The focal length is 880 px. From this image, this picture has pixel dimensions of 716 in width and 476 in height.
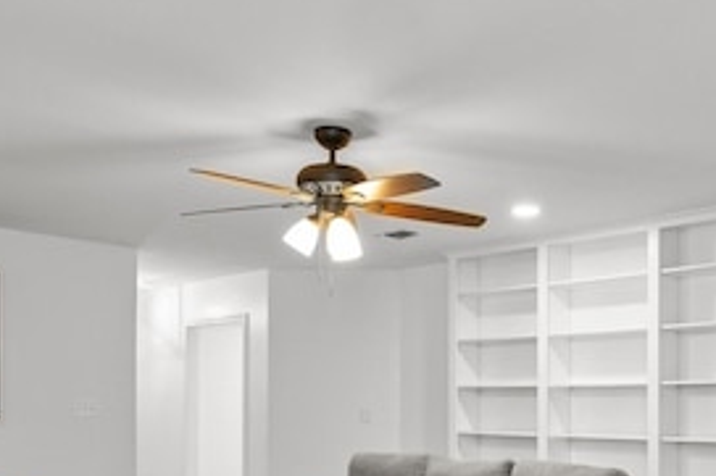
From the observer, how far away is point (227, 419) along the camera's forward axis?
8034 mm

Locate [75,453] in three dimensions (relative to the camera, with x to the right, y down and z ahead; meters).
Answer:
(-1.80, 1.40, 5.81)

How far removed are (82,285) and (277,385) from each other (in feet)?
5.60

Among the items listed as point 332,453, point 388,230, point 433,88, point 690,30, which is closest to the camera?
point 690,30

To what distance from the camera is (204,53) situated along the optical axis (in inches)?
112

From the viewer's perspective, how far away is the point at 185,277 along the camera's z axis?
7818 mm

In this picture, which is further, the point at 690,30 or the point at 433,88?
the point at 433,88

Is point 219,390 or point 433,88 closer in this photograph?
point 433,88

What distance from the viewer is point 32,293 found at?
5.79 metres

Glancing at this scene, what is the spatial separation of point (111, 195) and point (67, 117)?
1.28 meters

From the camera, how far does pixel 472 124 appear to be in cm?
344

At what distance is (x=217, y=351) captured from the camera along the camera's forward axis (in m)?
8.08

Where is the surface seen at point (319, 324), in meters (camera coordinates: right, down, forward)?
(-0.30, 0.72, 7.28)

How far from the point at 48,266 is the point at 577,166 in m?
3.52

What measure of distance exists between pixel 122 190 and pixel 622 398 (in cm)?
322

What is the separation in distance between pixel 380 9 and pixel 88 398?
4.23 metres

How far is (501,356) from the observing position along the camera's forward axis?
631cm

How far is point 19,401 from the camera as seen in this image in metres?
5.63

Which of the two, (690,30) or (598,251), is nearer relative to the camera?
(690,30)

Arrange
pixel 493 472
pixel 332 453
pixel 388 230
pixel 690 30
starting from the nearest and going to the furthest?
pixel 690 30, pixel 493 472, pixel 388 230, pixel 332 453

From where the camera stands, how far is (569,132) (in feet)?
11.5

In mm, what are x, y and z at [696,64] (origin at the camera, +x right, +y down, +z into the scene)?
(1063, -542, 2753)

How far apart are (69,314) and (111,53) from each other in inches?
134
